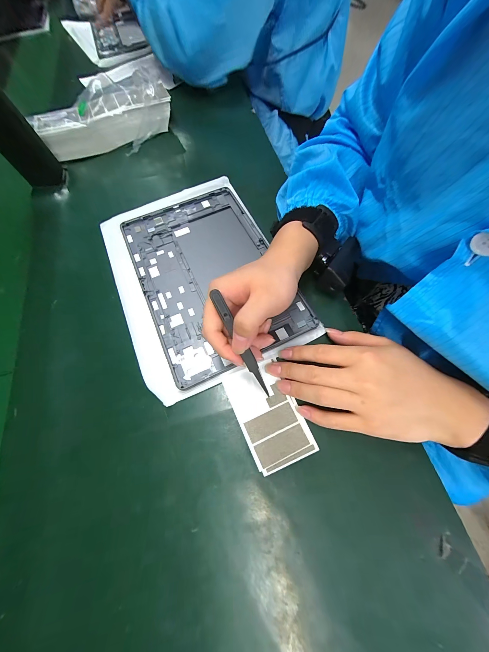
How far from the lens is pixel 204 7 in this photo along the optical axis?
383 millimetres

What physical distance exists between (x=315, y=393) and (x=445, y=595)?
17.3 cm

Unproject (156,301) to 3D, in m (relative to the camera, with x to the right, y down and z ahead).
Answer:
(-0.106, -0.030, 0.290)

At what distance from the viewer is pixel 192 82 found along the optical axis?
473 millimetres

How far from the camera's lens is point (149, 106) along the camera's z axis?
403mm

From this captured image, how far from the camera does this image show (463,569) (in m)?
0.19

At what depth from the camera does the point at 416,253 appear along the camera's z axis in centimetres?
20.5

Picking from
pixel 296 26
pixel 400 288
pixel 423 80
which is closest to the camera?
pixel 423 80

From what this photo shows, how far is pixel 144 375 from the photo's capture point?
0.25 metres

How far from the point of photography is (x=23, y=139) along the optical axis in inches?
13.11

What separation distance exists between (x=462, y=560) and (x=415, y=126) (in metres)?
0.34

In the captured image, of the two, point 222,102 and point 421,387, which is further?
point 222,102

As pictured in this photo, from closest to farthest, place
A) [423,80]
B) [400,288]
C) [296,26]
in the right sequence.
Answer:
[423,80] < [400,288] < [296,26]

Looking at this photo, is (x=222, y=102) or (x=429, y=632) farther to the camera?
(x=222, y=102)

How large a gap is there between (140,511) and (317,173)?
1.243 feet

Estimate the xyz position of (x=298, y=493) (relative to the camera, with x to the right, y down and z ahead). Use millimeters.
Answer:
(48, 148, 213)

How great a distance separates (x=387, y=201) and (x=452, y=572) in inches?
12.67

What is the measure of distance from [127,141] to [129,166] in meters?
0.04

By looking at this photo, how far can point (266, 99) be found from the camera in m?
0.59

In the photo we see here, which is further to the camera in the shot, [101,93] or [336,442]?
[101,93]

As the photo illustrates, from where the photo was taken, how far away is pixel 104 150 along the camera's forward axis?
0.42m

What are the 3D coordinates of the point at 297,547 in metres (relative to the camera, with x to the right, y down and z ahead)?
(0.044, 0.182, 0.197)

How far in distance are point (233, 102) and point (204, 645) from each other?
2.596ft
